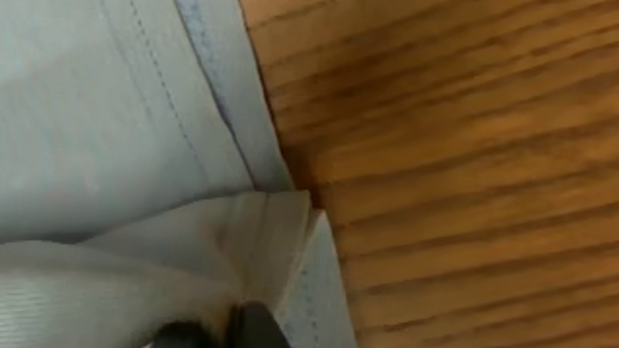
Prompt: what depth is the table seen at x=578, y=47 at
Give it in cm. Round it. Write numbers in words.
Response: Fourteen centimetres.

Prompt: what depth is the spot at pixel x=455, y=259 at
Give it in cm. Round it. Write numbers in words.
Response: Fifteen centimetres.

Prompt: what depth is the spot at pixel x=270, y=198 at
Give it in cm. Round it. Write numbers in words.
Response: Fourteen centimetres.

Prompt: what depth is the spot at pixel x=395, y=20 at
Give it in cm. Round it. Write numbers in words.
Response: Fourteen centimetres.

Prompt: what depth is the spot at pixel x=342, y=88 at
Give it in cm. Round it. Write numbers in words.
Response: Fourteen centimetres.

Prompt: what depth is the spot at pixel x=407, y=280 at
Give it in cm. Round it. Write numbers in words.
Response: Fifteen centimetres.

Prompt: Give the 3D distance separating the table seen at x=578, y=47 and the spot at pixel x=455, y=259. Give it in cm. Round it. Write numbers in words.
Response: Five centimetres.

